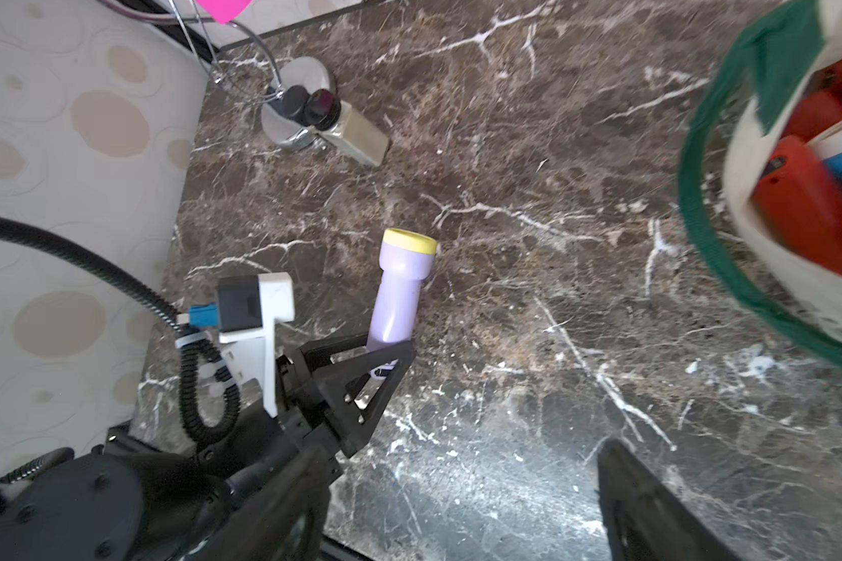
Find the left/right offset of the bag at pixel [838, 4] relative to the tips of the gripper. Tell me briefly.
=> It comes to 0.159 metres right.
how far till the fingertips are even with the bag
Tell me briefly.
=> Estimated 0.115 metres.
